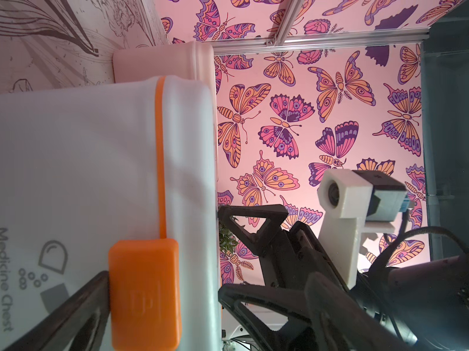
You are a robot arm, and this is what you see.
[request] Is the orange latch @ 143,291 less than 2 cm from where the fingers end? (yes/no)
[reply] No.
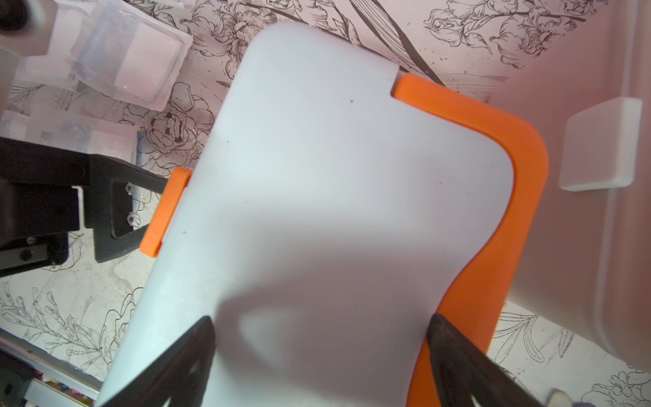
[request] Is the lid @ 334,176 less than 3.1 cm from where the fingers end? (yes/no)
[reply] No.
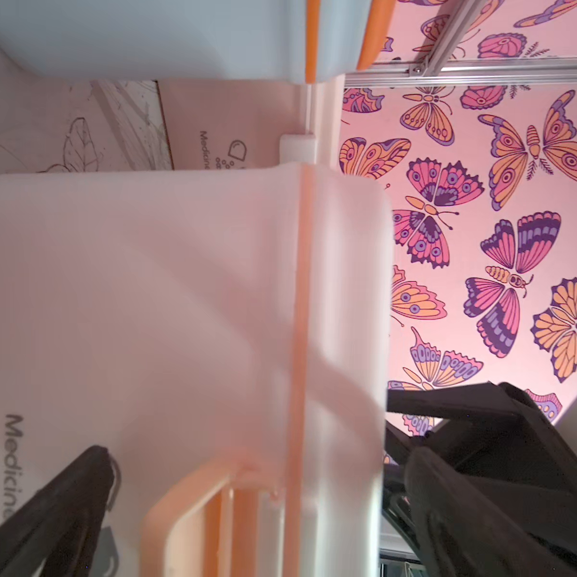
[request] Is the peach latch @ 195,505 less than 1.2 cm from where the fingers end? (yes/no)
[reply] No.
